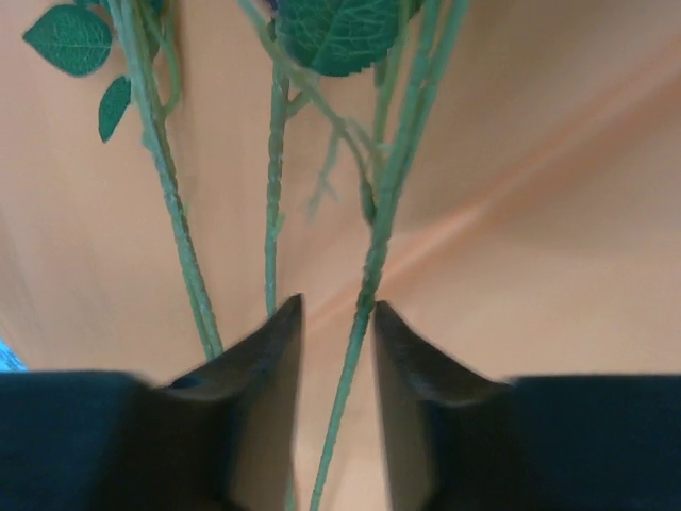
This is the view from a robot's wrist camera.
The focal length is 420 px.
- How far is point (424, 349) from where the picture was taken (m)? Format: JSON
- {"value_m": 0.097}
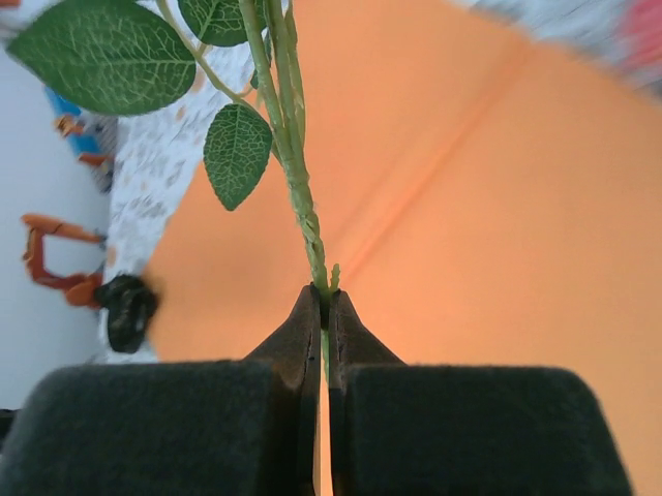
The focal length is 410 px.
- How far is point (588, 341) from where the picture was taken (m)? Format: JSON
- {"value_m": 0.272}
